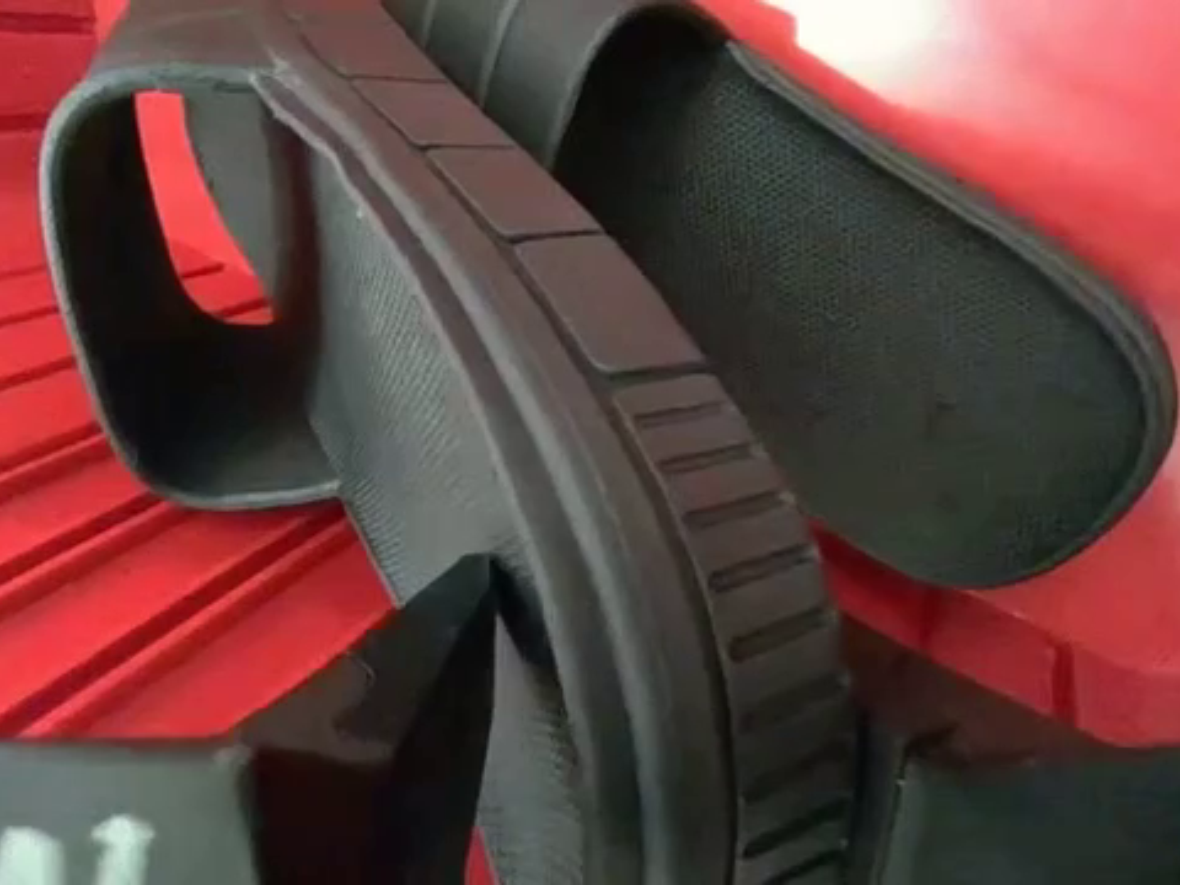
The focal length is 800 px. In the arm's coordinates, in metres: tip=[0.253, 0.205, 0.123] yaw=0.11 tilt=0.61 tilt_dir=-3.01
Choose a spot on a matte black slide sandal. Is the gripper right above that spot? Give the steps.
Matte black slide sandal: at (549, 468)
Going straight down, the gripper lands at: (602, 589)
Offset right in the picture ≈ 0.007 m (measured parallel to the ground, though from here the point appears left of the landing spot)
Offset up in the picture ≈ 0.027 m
Picture right, in the arm's axes = (cos(yaw), sin(yaw)) = (cos(0.11), sin(0.11)) = (0.994, 0.110)
Picture up, in the arm's axes = (-sin(yaw), cos(yaw)) = (-0.110, 0.994)
Move = offset right × picture right + offset up × picture up = 0.007 × (0.994, 0.110) + 0.027 × (-0.110, 0.994) = (0.004, 0.028) m
New position = tip + move = (0.253, 0.205) + (0.004, 0.028) = (0.257, 0.233) m
Distance to move = √(0.004² + 0.028²) = 0.028 m
Lined up (within 0.02 m)? 0.028 ≥ 0.02, so no
